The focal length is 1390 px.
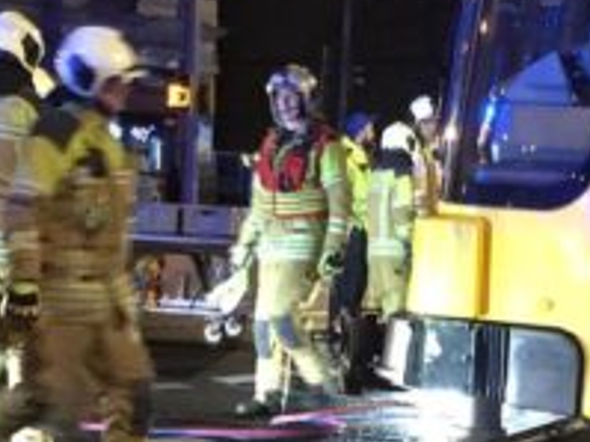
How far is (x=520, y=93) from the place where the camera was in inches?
232

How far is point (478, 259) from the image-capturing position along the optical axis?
5883 mm

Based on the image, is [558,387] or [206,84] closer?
[558,387]

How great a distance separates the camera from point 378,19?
131 feet

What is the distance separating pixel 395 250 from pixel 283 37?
1224 inches

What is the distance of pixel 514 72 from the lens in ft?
19.3

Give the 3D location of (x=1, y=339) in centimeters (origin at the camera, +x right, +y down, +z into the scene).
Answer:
(-132, 53, 620)

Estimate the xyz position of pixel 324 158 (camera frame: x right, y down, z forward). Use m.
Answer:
(0.16, -0.35, 7.86)

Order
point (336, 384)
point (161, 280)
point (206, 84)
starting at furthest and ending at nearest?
point (206, 84)
point (161, 280)
point (336, 384)

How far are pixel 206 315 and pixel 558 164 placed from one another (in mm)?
5298

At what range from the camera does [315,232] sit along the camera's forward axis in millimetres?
7819

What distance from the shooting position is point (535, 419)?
25.7ft

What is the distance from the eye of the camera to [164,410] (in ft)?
27.2

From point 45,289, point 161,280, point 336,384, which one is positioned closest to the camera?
point 45,289

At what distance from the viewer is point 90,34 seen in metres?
5.61

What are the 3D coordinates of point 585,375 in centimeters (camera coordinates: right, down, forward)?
(118, 63, 573)

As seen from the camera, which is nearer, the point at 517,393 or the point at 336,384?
the point at 517,393

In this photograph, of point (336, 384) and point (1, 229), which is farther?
point (336, 384)

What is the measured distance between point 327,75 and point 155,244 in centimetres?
2527

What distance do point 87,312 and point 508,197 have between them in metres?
1.82

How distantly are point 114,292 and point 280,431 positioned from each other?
2409 millimetres

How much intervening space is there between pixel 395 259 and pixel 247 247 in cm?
180

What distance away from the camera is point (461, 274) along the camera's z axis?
232 inches
